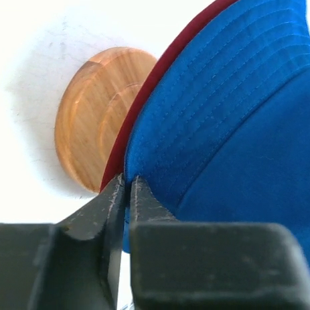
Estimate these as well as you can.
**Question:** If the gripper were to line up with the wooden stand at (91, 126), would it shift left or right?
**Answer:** left

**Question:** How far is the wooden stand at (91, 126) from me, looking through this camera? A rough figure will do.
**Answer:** roughly 23 centimetres

